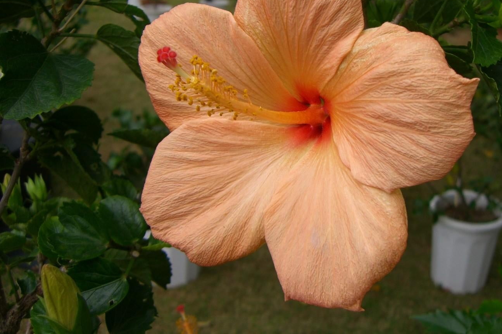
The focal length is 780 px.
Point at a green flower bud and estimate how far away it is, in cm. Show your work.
Pixel: (59, 296)
Opposite edges: (49, 264), (71, 330)
Apparent span = √((71 − 49)² + (330 − 264)²) = 70 px
True span ≈ 2.9 cm
Distance from the camera = focal length × true span ÷ apparent span = 780 × 2.9 ÷ 70 = 32.3 cm
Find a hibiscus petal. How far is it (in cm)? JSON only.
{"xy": [302, 4], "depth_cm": 31.3}
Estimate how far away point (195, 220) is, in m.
0.319
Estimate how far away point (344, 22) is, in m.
0.310
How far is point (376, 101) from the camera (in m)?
0.305
